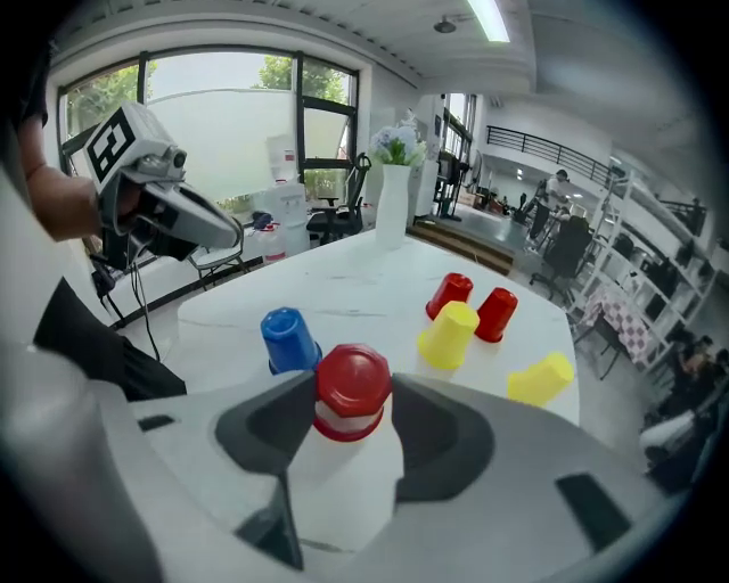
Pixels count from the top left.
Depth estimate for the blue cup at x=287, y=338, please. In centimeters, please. 16.0 centimeters, roughly.
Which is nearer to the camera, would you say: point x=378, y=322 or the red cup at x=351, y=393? That's the red cup at x=351, y=393.
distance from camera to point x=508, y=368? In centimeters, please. About 20.6 centimeters.
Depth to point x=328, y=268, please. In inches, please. 16.3 inches or so.
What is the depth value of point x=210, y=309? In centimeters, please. It's 28.2 centimeters away.
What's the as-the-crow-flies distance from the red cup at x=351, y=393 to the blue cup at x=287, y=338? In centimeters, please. Roughly 9.5 centimeters.
